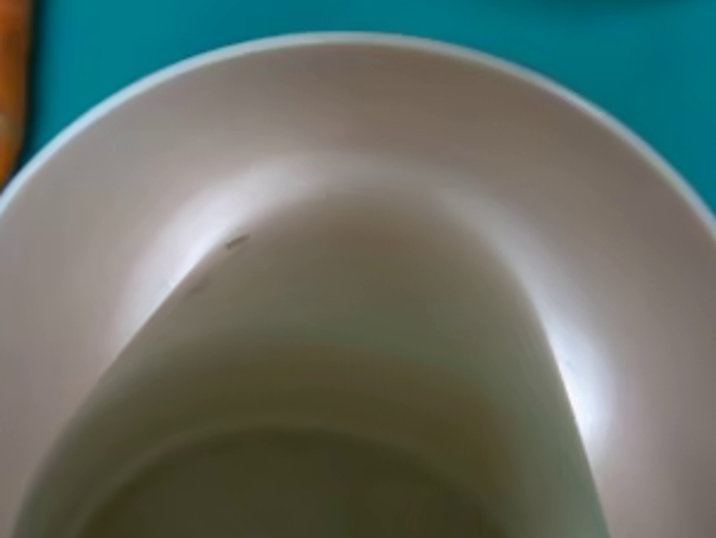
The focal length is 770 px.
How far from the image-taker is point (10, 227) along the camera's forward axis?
0.106 metres

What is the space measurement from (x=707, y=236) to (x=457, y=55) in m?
0.039

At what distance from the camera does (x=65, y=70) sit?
0.481 ft

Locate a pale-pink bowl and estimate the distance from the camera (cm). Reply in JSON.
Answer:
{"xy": [350, 98], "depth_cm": 11.2}

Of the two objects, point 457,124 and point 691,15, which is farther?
point 691,15

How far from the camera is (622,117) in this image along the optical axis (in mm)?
145

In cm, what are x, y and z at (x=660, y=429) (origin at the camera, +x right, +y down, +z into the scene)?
(4.5, 2.4, 11.7)

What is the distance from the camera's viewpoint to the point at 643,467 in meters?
0.120

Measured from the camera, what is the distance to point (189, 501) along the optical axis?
0.059 metres

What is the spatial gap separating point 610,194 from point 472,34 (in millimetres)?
51

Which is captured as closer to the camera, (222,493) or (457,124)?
(222,493)

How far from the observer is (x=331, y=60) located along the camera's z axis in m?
0.105

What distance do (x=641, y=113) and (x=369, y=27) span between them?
5.2 cm

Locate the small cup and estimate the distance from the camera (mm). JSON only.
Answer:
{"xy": [315, 527], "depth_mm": 59}

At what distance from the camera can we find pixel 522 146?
0.111 m

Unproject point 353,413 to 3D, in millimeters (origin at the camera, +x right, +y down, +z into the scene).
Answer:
(0, 11, 60)

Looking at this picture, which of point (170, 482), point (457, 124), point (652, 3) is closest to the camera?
point (170, 482)

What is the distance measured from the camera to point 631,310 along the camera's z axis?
0.116 m

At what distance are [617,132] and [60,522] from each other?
0.079 m
